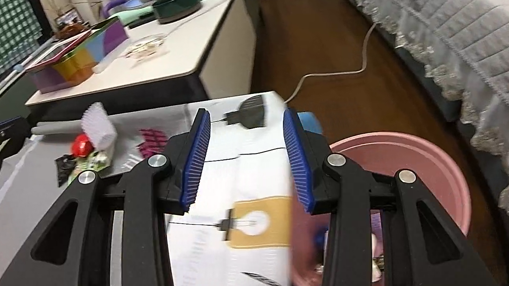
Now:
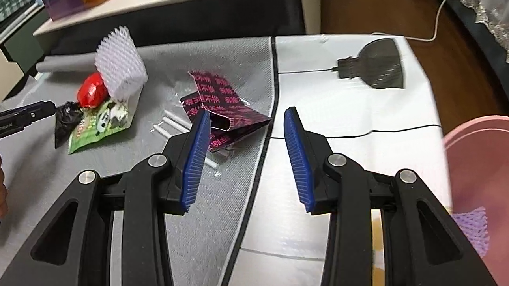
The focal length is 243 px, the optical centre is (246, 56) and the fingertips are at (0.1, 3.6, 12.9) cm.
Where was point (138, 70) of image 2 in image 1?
[111, 130]
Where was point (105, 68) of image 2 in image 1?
[88, 130]
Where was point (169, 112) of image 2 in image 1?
[132, 155]
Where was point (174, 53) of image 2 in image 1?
[131, 118]
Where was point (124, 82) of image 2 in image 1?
[103, 138]
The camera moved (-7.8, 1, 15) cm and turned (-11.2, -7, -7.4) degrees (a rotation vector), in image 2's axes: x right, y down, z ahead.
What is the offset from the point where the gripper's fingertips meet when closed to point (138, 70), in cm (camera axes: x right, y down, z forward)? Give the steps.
In image 1: (111, 130)
Lens distortion: too large to triangulate
Depth ≈ 24.1 cm
Right of the camera ≈ -11.4 cm
Down from the camera ≈ 1.4 cm
Offset = (right, down, depth) - fingertips = (-11.4, 1.4, 24.1) - (0.1, 3.6, 12.9) = (-11.5, -2.2, 11.2) cm
Between the fingers? no
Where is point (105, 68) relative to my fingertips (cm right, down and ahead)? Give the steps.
In image 1: (88, 130)
Lens distortion: too large to triangulate
Depth ≈ 25.1 cm
Right of the camera ≈ -16.6 cm
Down from the camera ≈ 1.3 cm
Offset = (right, down, depth) - fingertips = (-16.6, 1.3, 25.1) - (0.1, 3.6, 12.9) = (-16.7, -2.3, 12.2) cm
Between the fingers? no
